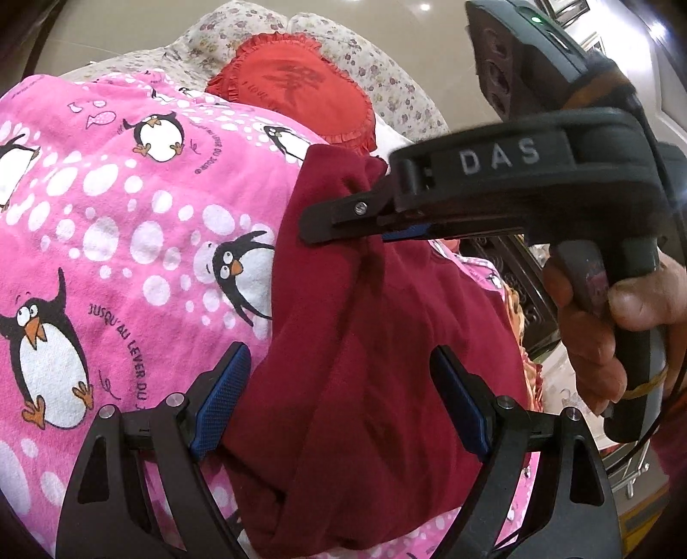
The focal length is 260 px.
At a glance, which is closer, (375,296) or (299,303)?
(299,303)

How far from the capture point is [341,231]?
114 mm

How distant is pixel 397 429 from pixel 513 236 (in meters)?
1.353

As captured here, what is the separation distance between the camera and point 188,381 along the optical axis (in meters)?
0.090

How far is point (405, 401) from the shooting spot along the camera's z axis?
13.8cm

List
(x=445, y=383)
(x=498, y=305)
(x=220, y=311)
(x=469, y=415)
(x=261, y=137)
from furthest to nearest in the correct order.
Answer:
1. (x=498, y=305)
2. (x=261, y=137)
3. (x=220, y=311)
4. (x=445, y=383)
5. (x=469, y=415)

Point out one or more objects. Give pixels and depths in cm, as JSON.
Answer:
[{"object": "pink penguin blanket", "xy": [128, 224], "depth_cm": 9.3}, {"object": "dark red garment", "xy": [365, 366], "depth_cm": 11.8}, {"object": "floral sheet", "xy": [378, 59], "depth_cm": 61.3}]

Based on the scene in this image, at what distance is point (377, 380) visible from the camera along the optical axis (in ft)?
0.408

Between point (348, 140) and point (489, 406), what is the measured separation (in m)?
0.584

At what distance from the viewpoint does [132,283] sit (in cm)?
8.8

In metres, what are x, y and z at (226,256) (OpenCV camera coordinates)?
(-0.058, -0.013, 0.127)

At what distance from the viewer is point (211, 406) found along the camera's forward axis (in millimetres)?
72

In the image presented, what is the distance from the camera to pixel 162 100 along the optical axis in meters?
0.213

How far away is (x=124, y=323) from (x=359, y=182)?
13.3cm

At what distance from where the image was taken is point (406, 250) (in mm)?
217

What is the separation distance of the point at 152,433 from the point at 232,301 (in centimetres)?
7.9

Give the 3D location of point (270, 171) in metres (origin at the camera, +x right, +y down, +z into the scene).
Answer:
(-0.048, -0.076, 0.168)
